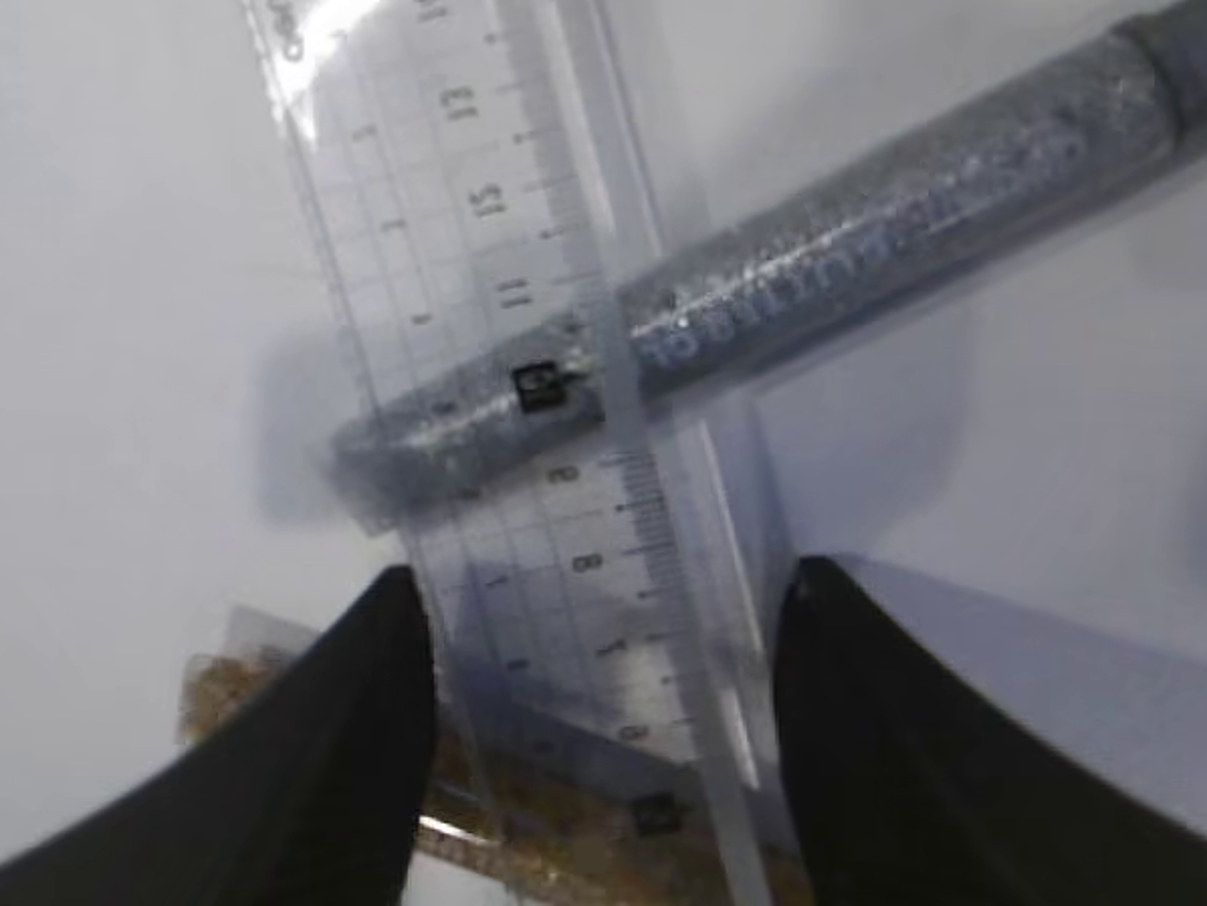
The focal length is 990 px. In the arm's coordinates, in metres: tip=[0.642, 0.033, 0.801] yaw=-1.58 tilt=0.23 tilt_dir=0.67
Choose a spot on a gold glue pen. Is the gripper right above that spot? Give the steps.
Gold glue pen: pixel (467, 808)
Spot straight below the gripper: (600, 592)
Gap right in the picture ≈ -0.015 m
Gap up in the picture ≈ -0.025 m
Picture right, in the arm's axes = (cos(yaw), sin(yaw)) = (cos(-1.58), sin(-1.58)) = (-0.009, -1.000)
Picture up, in the arm's axes = (-sin(yaw), cos(yaw)) = (1.000, -0.009)
Move = gap right × picture right + gap up × picture up = -0.015 × (-0.009, -1.000) + (-0.025) × (1.000, -0.009) = (-0.025, 0.015) m
Target = tip + move = (0.642, 0.033) + (-0.025, 0.015) = (0.617, 0.048) m
Length of the move = √((-0.025)² + 0.015²) = 0.029 m
Lined up (within 0.02 m)? 0.029 ≥ 0.02, so no
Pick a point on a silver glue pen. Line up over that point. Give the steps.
Silver glue pen: pixel (868, 220)
Spot straight below the gripper: (600, 592)
Gap right in the picture ≈ 0.029 m
Gap up in the picture ≈ 0.046 m
Picture right, in the arm's axes = (cos(yaw), sin(yaw)) = (cos(-1.58), sin(-1.58)) = (-0.009, -1.000)
Picture up, in the arm's axes = (-sin(yaw), cos(yaw)) = (1.000, -0.009)
Move = gap right × picture right + gap up × picture up = 0.029 × (-0.009, -1.000) + 0.046 × (1.000, -0.009) = (0.046, -0.029) m
Target = tip + move = (0.642, 0.033) + (0.046, -0.029) = (0.688, 0.004) m
Length of the move = √(0.046² + (-0.029)²) = 0.054 m
Lined up already (within 0.02 m)? 0.054 ≥ 0.02, so no
